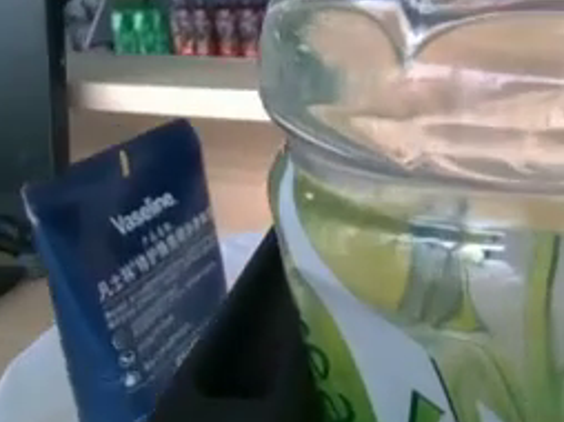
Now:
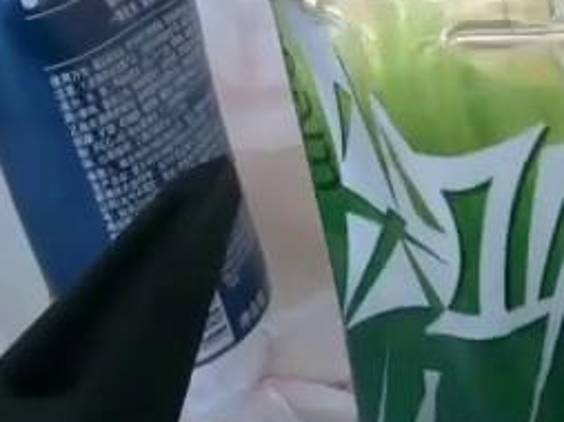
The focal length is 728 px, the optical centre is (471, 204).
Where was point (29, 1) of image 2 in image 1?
[130, 381]
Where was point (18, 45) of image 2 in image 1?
[119, 408]
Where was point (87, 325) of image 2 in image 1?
on the gripper
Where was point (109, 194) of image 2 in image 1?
out of view
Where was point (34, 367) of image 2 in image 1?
on the gripper
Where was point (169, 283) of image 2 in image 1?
on the gripper
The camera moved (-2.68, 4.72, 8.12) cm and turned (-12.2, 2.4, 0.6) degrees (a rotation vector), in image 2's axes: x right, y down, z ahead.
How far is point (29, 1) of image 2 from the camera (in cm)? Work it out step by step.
Same point in image 1: (130, 381)
Lens distortion: small
Without the rotation = (130, 381) rotated by (12.2, -2.4, -0.6) degrees = (104, 228)
Disparity in y = 228 - 1 = 227 px
Pixels from centre = 228 - 204 = 24 px
Depth = (focal length * move down - pixels from centre * move ahead) / disparity = (728 * 4.72 - 24 * 8.12) / 227 = (3436.16 - 194.88) / 227 = 3241.28 / 227 = 14.3 cm
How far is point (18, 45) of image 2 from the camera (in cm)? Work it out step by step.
Same point in image 1: (119, 408)
Lens distortion: small
Without the rotation = (119, 408) rotated by (12.2, -2.4, -0.6) degrees = (96, 254)
Disparity in y = 254 - 45 = 209 px
Pixels from centre = 254 - 204 = 50 px
Depth = (focal length * move down - pixels from centre * move ahead) / disparity = (728 * 4.72 - 50 * 8.12) / 209 = (3436.16 - 406) / 209 = 3030.16 / 209 = 14.5 cm
